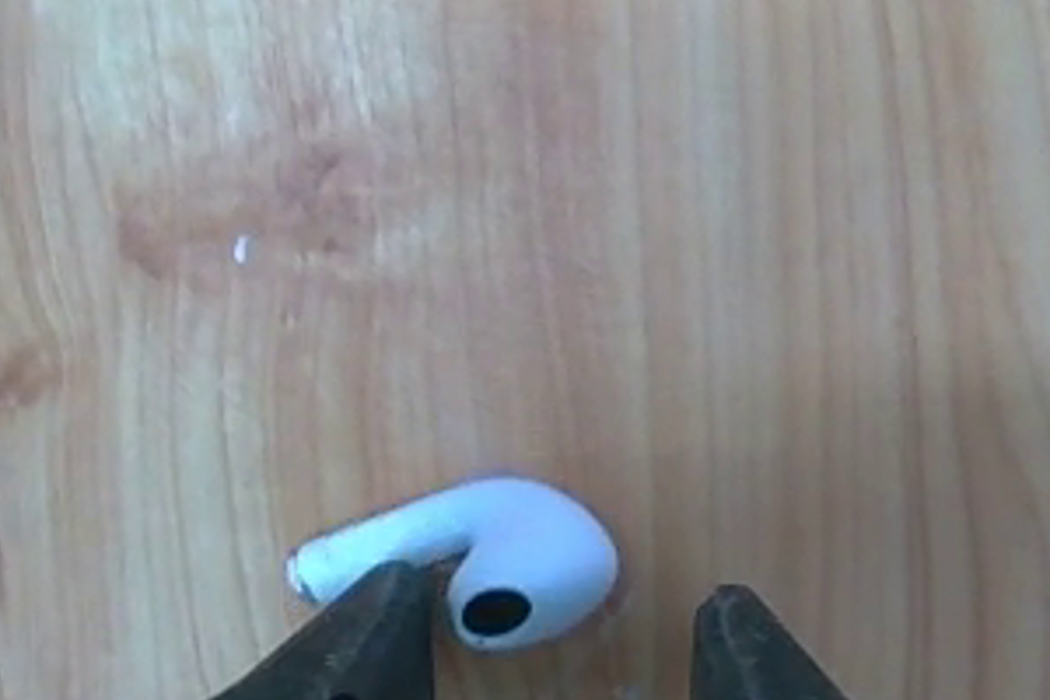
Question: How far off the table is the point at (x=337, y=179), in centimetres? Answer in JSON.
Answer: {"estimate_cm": 0.0}

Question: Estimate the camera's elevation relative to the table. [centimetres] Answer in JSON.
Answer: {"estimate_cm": 15.2}

